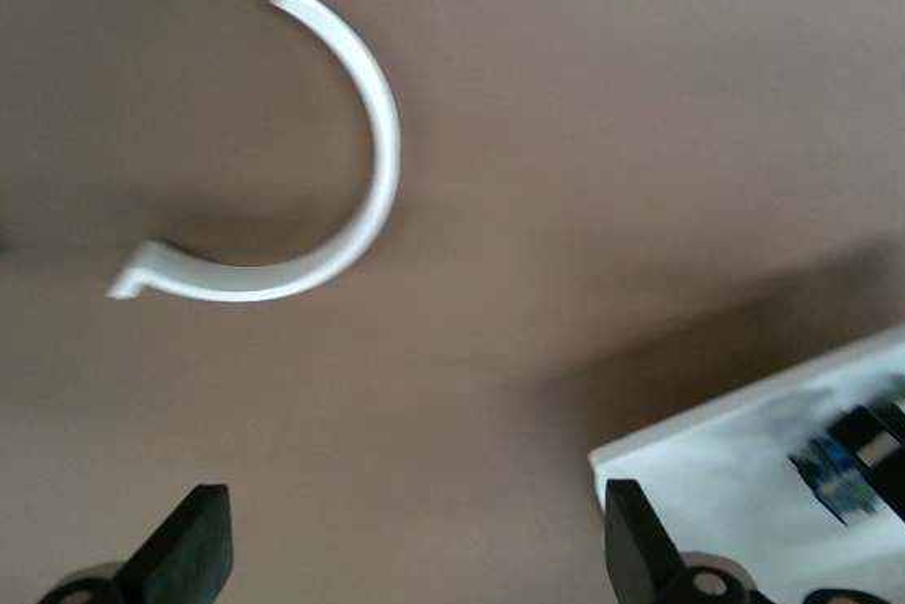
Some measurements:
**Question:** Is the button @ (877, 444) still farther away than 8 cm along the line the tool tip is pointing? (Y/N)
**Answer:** Y

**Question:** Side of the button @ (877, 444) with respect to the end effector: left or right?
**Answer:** Right

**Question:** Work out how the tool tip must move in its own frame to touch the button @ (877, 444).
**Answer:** Right 22.0 cm, down 4.6 cm and forward 15.0 cm

